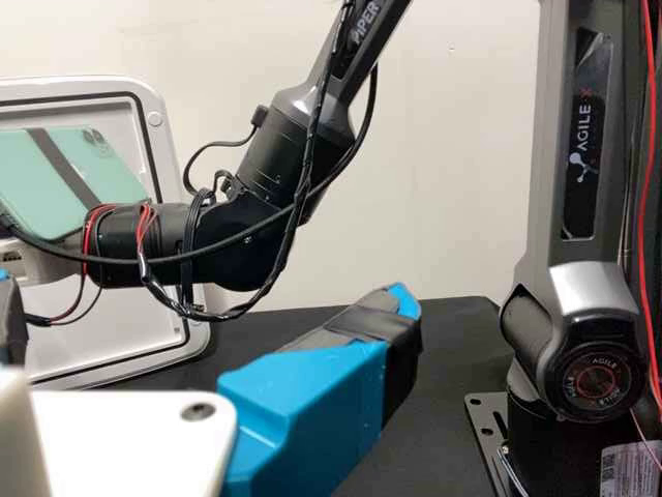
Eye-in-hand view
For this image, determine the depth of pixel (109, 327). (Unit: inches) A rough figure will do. approx. 24 inches
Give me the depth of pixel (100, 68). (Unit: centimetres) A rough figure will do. approx. 65 centimetres
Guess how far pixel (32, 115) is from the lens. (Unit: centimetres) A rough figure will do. approx. 52 centimetres
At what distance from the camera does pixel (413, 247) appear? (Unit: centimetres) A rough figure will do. approx. 75 centimetres
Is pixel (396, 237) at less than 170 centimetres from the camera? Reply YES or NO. YES
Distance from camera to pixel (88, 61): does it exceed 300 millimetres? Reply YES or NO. YES
